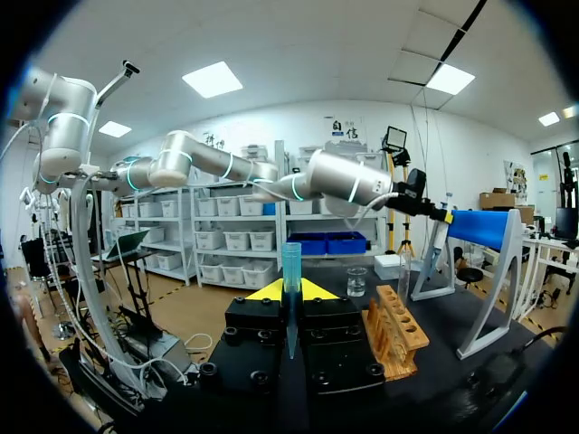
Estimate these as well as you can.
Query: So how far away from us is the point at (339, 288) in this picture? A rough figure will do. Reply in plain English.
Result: The distance from the camera to the point at (339, 288) is 0.6 m.
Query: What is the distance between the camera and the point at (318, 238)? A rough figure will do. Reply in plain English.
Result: The range from the camera to the point at (318, 238) is 2.3 m.
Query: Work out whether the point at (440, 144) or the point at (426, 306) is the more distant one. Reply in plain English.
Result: Given the point at (440, 144) and the point at (426, 306), the farther one from the lens is the point at (440, 144).
